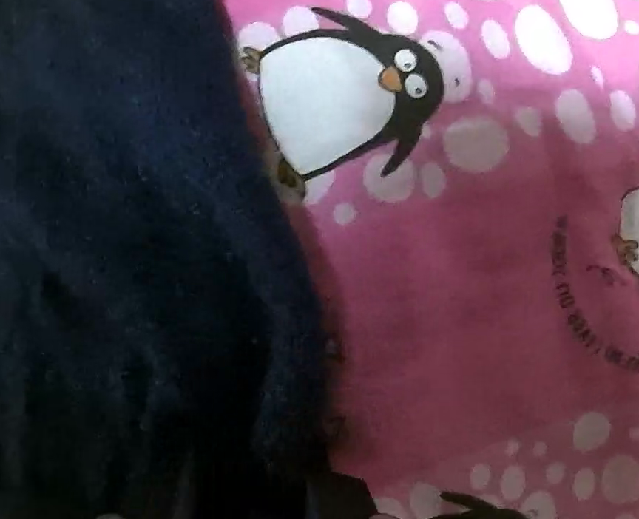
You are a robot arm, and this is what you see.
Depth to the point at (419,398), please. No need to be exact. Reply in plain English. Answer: The range from the camera to the point at (419,398) is 12 centimeters.
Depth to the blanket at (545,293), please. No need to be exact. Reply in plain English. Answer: The range from the camera to the blanket at (545,293) is 11 centimeters.
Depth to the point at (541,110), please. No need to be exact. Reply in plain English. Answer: The range from the camera to the point at (541,110) is 11 centimeters.
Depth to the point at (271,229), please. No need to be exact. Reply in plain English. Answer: The range from the camera to the point at (271,229) is 12 centimeters.
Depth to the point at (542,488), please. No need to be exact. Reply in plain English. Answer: The range from the camera to the point at (542,488) is 11 centimeters.
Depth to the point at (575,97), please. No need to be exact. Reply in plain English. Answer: The range from the camera to the point at (575,97) is 11 centimeters.
